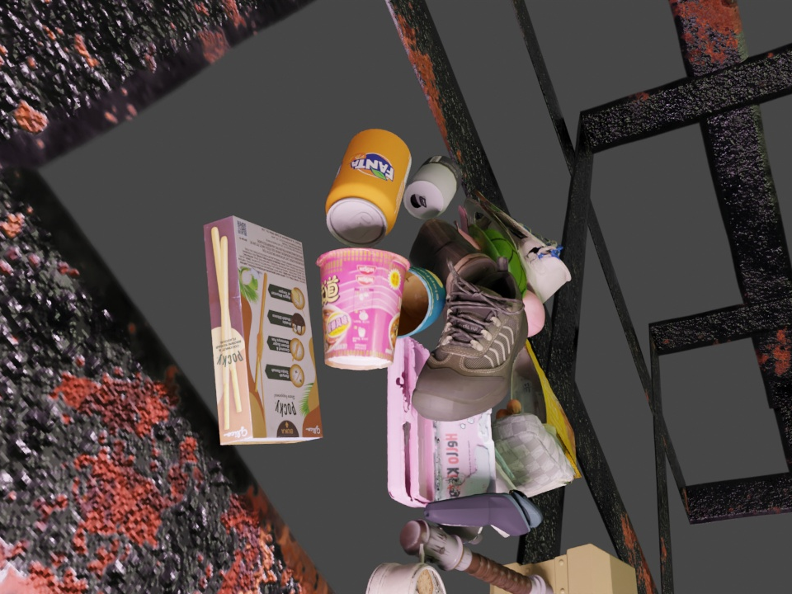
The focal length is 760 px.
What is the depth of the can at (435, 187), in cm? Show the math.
Edge pixels: (449, 157), (415, 217)
True size ≈ 9.9 cm
Apparent size = √((449 − 415)² + (217 − 157)²) = 69 px
Depth = focal length × true size / apparent size = 760 × 9.9 / 69 = 109.0 cm
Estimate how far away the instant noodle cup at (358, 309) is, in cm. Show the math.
Edge pixels: (362, 248), (362, 371)
True size ≈ 12.7 cm
Apparent size = 371 − 248 = 123 px
Depth = focal length × true size / apparent size = 760 × 12.7 / 123 = 78.5 cm
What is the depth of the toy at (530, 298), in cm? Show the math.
Edge pixels: (462, 206), (541, 330)
True size ≈ 21.9 cm
Apparent size = √((541 − 462)² + (330 − 206)²) = 147 px
Depth = focal length × true size / apparent size = 760 × 21.9 / 147 = 113.2 cm
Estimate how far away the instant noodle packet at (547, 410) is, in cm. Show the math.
Edge pixels: (519, 353), (580, 477)
True size ≈ 24.5 cm
Apparent size = √((580 − 519)² + (477 − 353)²) = 138 px
Depth = focal length × true size / apparent size = 760 × 24.5 / 138 = 134.9 cm
